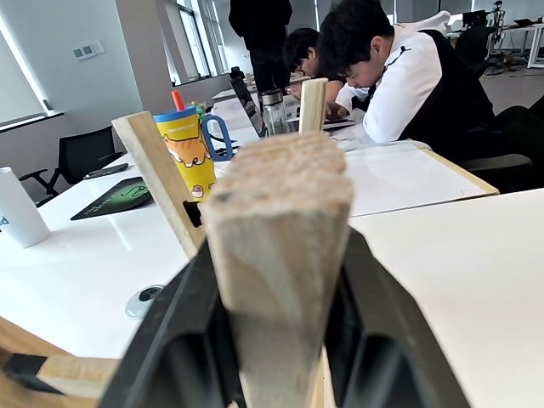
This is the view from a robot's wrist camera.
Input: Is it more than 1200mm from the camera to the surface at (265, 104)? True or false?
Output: False
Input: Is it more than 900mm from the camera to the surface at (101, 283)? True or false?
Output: False
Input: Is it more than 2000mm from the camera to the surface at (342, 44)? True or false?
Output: False
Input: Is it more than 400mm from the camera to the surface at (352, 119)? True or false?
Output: True
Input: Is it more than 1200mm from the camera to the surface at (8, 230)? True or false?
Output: False
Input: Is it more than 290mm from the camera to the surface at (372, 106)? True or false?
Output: True
